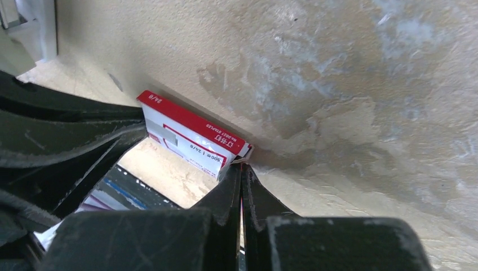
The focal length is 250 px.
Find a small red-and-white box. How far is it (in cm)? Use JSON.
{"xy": [209, 147], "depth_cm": 13.7}
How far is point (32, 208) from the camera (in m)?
0.10
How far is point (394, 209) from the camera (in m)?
0.12
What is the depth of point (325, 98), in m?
0.10
